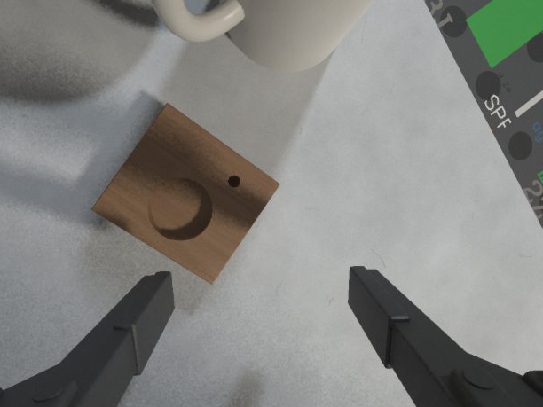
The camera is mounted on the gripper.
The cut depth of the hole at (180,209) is 0.8 cm.
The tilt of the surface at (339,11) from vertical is 0°.
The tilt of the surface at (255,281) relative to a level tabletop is 0°.
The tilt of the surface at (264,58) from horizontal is 90°.
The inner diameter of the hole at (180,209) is 2.9 cm.
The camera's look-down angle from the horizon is 78°.
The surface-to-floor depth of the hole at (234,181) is 0.9 cm.
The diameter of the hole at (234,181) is 0.6 cm.
